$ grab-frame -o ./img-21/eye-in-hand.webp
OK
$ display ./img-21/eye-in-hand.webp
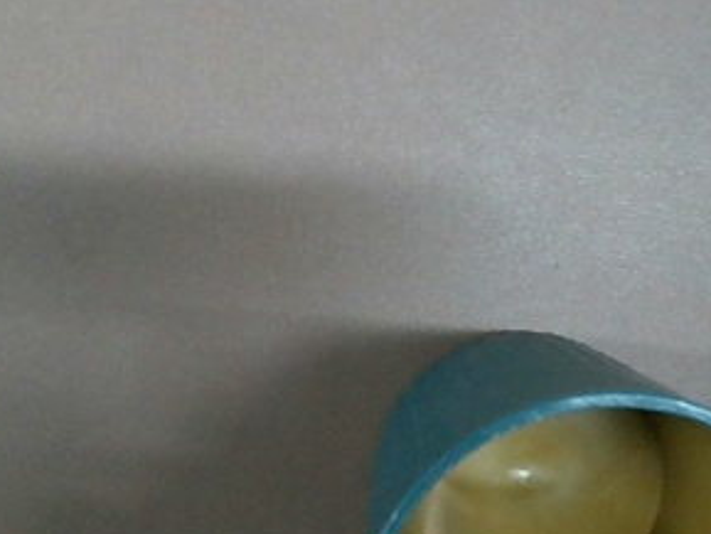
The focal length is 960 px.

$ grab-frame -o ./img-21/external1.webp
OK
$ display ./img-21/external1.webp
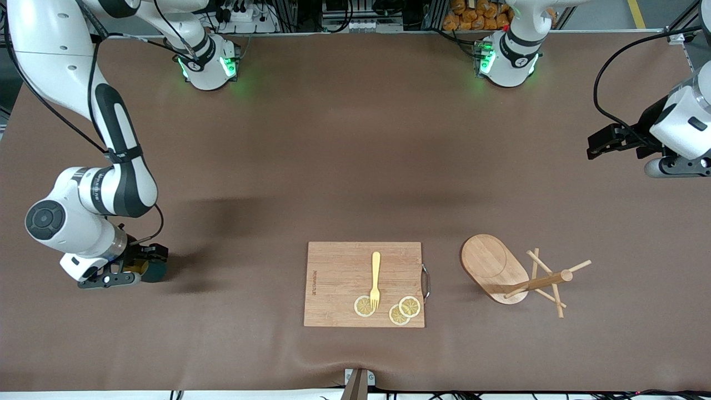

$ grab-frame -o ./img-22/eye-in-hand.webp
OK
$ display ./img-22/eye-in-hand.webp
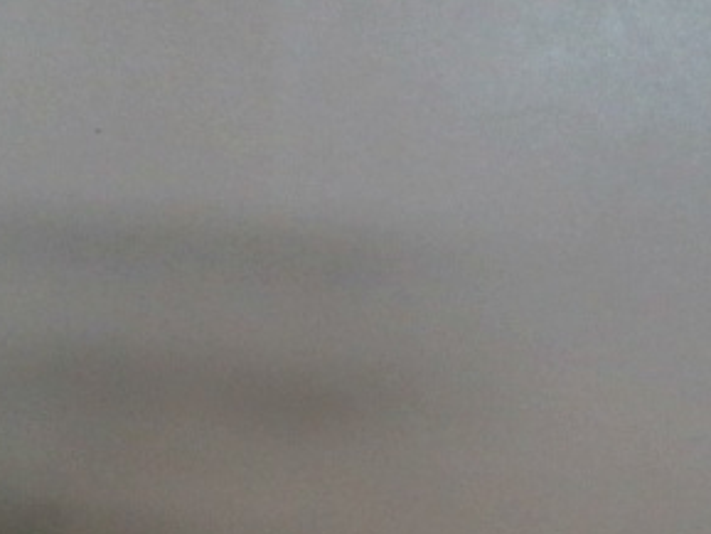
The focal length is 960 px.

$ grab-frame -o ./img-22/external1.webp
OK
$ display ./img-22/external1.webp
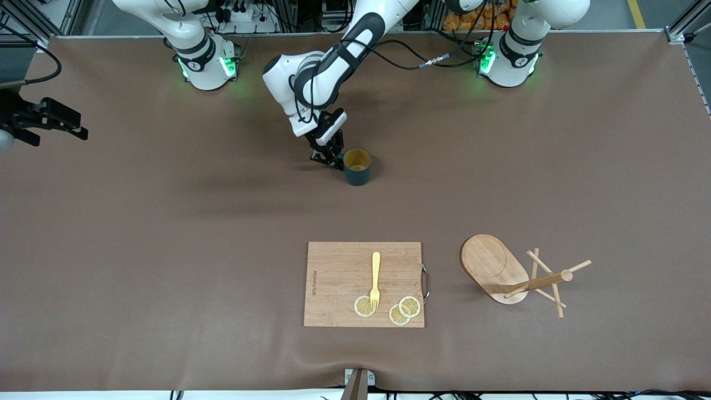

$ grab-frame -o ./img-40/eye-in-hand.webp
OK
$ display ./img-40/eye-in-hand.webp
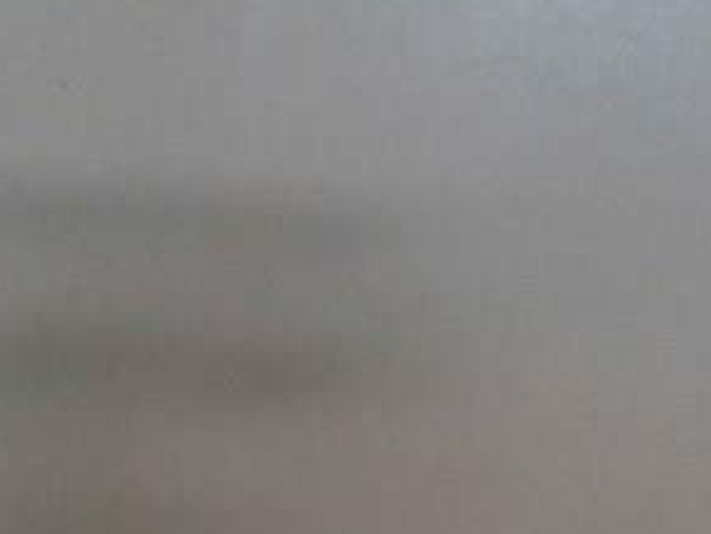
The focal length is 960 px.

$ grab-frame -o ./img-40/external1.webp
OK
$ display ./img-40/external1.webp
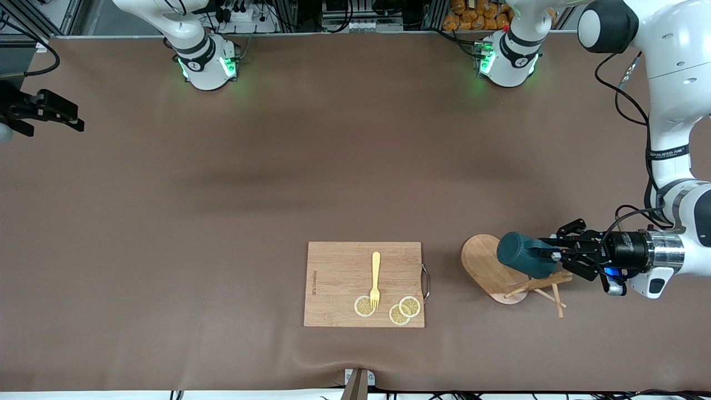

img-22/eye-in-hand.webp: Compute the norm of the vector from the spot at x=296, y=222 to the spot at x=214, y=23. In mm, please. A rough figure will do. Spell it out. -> one hundred thirty millimetres
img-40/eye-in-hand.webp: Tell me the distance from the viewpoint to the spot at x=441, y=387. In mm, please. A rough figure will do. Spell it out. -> six hundred twenty-four millimetres
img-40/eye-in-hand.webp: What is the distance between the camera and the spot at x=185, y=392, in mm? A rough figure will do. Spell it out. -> six hundred thirty-eight millimetres
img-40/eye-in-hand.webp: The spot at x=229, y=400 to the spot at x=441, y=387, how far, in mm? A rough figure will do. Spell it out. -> one hundred forty-one millimetres
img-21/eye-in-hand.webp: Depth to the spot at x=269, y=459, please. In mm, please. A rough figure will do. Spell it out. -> two hundred thirty-six millimetres
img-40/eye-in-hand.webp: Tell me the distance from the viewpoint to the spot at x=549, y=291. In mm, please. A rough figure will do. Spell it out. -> six hundred six millimetres
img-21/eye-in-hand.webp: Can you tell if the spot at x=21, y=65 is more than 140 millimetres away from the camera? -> yes
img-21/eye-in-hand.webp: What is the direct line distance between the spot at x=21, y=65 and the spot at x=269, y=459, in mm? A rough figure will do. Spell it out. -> one hundred eleven millimetres
